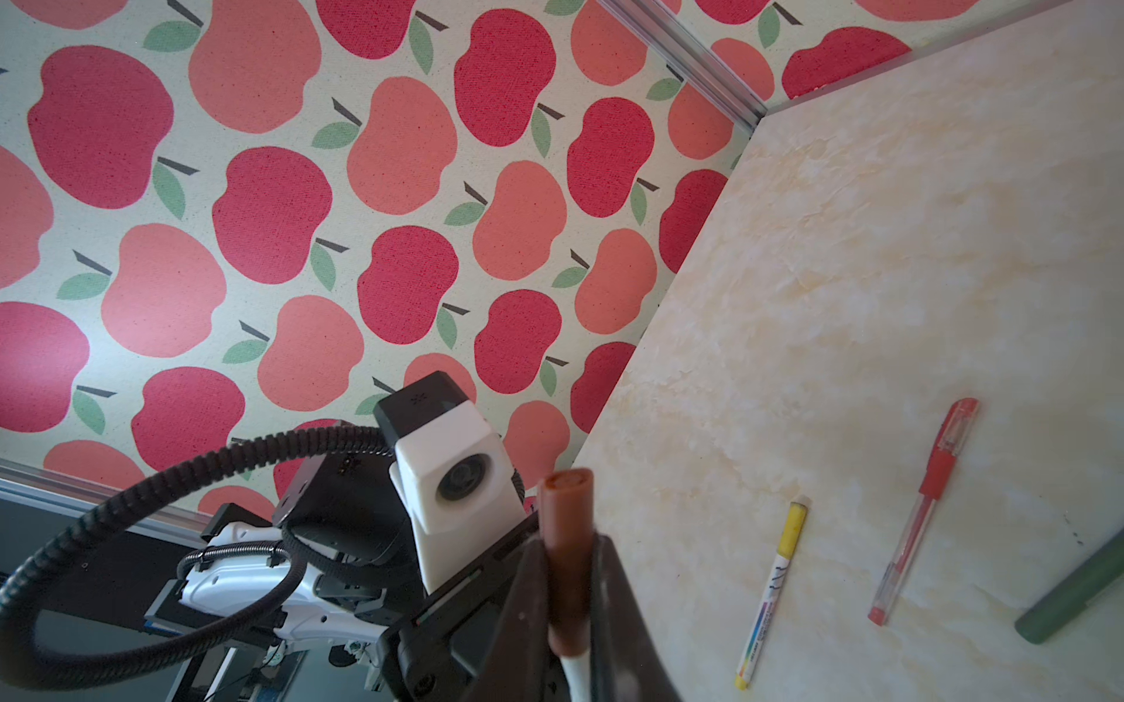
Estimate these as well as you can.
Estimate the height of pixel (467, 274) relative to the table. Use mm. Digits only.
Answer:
304
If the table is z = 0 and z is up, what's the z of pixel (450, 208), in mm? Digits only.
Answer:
372
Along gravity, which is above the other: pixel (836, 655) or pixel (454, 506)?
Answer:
pixel (454, 506)
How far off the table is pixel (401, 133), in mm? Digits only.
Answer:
477
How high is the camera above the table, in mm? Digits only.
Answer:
331
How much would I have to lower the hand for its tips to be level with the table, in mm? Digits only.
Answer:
277
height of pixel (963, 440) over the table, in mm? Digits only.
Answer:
0
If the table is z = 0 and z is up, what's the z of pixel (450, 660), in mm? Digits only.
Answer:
274
